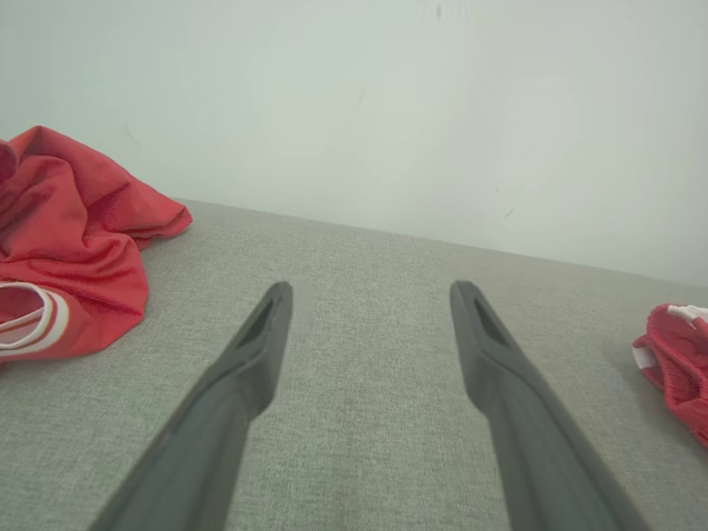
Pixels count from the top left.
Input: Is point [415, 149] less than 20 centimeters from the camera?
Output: no
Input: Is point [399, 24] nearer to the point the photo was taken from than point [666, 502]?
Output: no
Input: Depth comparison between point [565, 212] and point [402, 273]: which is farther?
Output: point [565, 212]
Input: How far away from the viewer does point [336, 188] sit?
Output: approx. 58.4 centimeters
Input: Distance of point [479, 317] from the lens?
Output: approx. 9.1 centimeters
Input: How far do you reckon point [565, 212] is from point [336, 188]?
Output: approx. 35.3 centimeters
